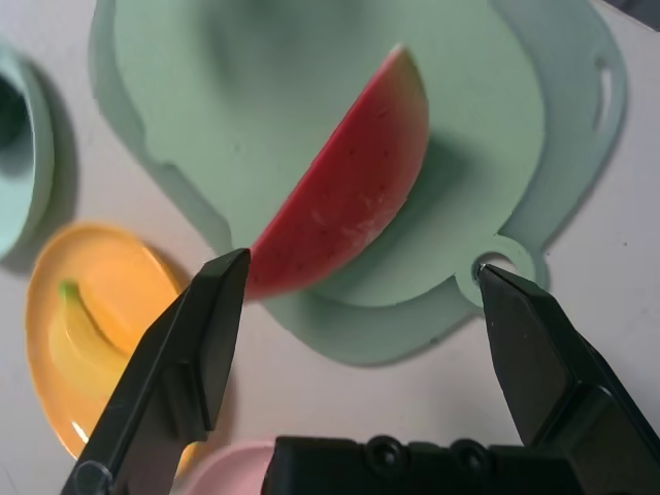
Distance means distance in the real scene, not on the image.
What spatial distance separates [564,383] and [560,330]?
1.3cm

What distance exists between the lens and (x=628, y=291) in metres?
0.17

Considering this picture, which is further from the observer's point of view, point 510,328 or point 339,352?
point 339,352

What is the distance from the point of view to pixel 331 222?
0.17 meters

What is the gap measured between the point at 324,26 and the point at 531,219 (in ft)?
0.48

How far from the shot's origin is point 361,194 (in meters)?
0.17

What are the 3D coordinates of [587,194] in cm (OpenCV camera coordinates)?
(10.9, -2.4, 17.1)

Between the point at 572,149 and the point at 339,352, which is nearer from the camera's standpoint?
the point at 572,149

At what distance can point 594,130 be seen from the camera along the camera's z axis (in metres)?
0.17

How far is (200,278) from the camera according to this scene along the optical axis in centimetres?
10.0

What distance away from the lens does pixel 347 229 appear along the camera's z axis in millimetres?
178

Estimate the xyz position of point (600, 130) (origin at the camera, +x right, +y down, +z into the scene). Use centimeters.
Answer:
(11.1, -4.9, 16.6)

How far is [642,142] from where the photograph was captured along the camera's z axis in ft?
0.52

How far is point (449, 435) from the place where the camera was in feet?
0.68

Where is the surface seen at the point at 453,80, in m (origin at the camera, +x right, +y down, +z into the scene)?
(0.058, -0.080, 0.192)

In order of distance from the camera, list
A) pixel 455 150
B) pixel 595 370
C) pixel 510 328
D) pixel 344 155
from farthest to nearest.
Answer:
1. pixel 455 150
2. pixel 344 155
3. pixel 510 328
4. pixel 595 370

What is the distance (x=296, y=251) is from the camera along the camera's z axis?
0.18 m

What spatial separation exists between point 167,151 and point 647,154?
270 mm

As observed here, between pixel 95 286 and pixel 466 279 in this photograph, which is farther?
pixel 95 286

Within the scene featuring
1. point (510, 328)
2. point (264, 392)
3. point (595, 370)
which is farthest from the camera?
point (264, 392)

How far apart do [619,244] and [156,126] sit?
0.28 meters

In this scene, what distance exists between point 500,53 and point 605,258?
10.0 centimetres

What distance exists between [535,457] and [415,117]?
13.1cm
